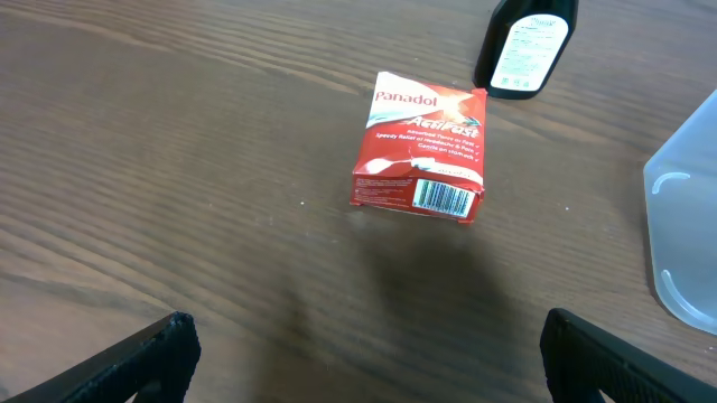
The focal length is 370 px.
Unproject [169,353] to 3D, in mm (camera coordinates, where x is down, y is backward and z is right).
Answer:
(35, -84, -45)

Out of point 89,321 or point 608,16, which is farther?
point 608,16

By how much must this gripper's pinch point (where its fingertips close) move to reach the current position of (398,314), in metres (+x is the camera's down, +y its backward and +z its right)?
(0.022, -0.085, 0.019)

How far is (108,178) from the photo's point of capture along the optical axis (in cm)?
22.2

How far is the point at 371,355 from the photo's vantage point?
0.554 ft

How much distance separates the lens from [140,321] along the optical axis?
0.175 meters

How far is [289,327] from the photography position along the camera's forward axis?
17.5 centimetres

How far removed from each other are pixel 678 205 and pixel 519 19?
149mm

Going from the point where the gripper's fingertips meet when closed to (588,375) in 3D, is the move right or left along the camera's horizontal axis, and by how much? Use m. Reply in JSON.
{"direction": "right", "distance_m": 0.050}

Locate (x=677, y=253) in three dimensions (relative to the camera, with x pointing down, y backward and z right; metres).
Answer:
(0.029, -0.201, 0.177)

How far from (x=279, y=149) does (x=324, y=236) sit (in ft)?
0.236

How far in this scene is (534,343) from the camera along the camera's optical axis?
17.3 cm

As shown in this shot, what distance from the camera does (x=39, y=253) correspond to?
0.193 meters

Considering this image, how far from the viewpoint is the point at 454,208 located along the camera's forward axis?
20.1 cm

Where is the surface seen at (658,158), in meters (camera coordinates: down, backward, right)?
(-0.028, -0.231, 0.190)

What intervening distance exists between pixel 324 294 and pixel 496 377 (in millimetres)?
89

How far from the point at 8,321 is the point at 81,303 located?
0.104 ft

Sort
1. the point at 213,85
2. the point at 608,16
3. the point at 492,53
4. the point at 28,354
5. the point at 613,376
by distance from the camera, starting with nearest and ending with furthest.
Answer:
1. the point at 613,376
2. the point at 28,354
3. the point at 492,53
4. the point at 213,85
5. the point at 608,16

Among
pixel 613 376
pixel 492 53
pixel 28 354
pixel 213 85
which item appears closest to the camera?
pixel 613 376

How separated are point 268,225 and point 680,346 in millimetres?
216

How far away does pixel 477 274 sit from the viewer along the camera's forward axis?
0.630ft

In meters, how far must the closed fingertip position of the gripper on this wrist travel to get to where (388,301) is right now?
0.091

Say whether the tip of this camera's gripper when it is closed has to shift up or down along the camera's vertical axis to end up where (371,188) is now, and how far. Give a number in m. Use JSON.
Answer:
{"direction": "up", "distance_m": 0.041}

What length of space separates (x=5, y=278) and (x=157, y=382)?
6.79 inches

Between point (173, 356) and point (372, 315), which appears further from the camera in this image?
point (372, 315)

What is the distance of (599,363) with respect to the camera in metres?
0.074

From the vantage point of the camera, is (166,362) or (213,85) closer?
(166,362)
